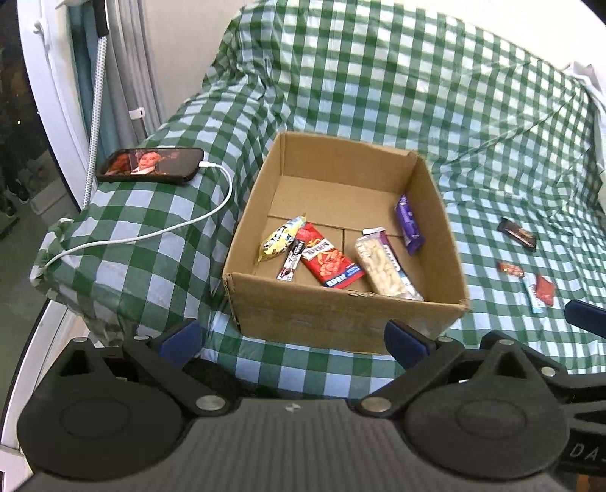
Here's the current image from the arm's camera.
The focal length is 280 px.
Does the surface at (409, 128) or the surface at (164, 145) sit farther from the camera? Use a full sentence.
Answer:
Looking at the surface at (409, 128) and the surface at (164, 145), the one further back is the surface at (409, 128).
Q: distance between the surface at (409, 128) and the surface at (489, 217)? Use a full sentence.
Answer:
As the crow flies, the surface at (409, 128) to the surface at (489, 217) is 30.7 centimetres.
Is the surface at (317, 214) less than 20 centimetres away from where the picture was taken? Yes or no?
Answer:
no
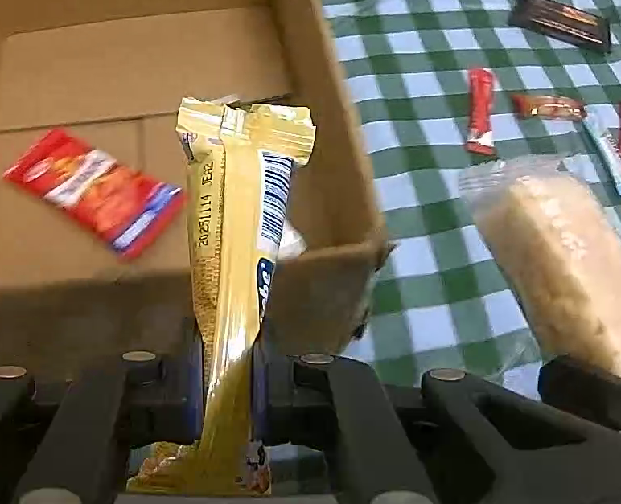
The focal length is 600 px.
Does the surface at (279, 185) or the surface at (183, 2) sit farther from the camera? Use a full sentence.
Answer:
Looking at the surface at (279, 185) and the surface at (183, 2), the one further back is the surface at (183, 2).
Q: distance between the surface at (198, 165) and the surface at (132, 302)? Use a full sentence.
Answer:
As the crow flies, the surface at (198, 165) to the surface at (132, 302) is 17.0 centimetres.
Is the surface at (246, 157) less than 40 centimetres away from where the picture was taken? Yes or no?
Answer:
yes
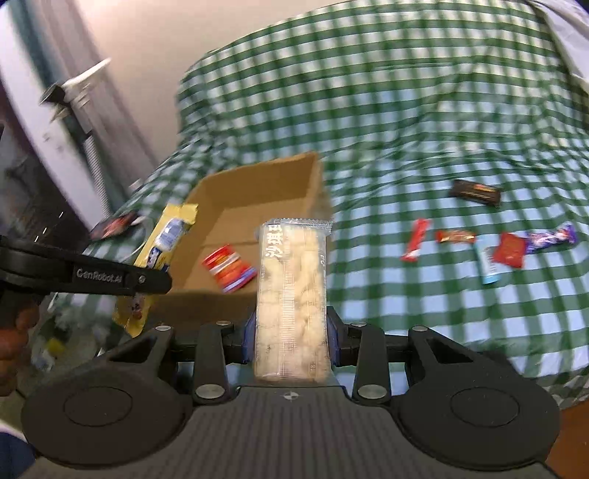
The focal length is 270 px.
Does the surface at (392, 297) or the surface at (235, 161) sit farther from the camera? Use a full sentence.
Answer:
Looking at the surface at (392, 297) and the surface at (235, 161), the one further back is the surface at (235, 161).
Q: distance between the surface at (235, 161) and the surface at (392, 297)? Use a full sentence.
Answer:
As the crow flies, the surface at (235, 161) to the surface at (392, 297) is 60.3 centimetres.
Is the surface at (360, 284) less than 20 centimetres away from where the picture was taken? Yes or no?
Answer:
no
